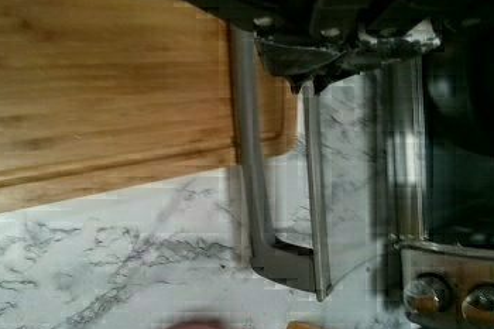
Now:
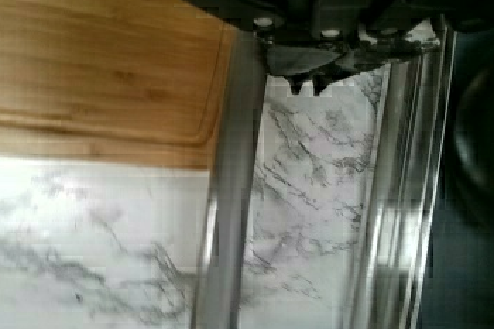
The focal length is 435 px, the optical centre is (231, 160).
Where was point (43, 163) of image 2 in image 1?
[179, 178]
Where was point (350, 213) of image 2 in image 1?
[367, 157]
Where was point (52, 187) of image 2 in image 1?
[189, 193]
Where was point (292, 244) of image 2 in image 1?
[340, 189]
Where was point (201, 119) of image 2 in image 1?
[277, 117]
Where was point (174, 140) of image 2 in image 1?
[265, 137]
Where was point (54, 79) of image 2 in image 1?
[185, 116]
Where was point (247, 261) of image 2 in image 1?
[315, 209]
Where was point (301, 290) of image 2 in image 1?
[350, 218]
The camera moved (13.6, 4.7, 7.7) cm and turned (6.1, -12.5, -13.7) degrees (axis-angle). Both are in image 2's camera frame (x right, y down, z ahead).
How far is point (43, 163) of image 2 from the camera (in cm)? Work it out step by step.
Same point in image 1: (179, 178)
Lens distortion: small
With the camera's turn undone = (179, 178) rotated by (-6.1, 12.5, 13.7) degrees = (265, 223)
Parallax in x = 265 − 43 = 222 px
Pixels from centre = 265 − 231 = 34 px
Depth = (focal length × move right − pixels from centre × move ahead) / parallax = (435 × 13.6 − 34 × 7.7) / 222 = (5916 − 261.8) / 222 = 5654.2 / 222 = 25.5 cm
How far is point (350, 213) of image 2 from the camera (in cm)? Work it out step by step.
Same point in image 1: (367, 157)
Lens distortion: small
With the camera's turn undone = (367, 157) rotated by (-6.1, 12.5, 13.7) degrees = (472, 253)
Parallax in x = 472 − 350 = 122 px
Pixels from centre = 472 − 231 = 241 px
Depth = (focal length × move right − pixels from centre × move ahead) / parallax = (435 × 13.6 − 241 × 7.7) / 122 = (5916 − 1855.7) / 122 = 4060.3 / 122 = 33.3 cm
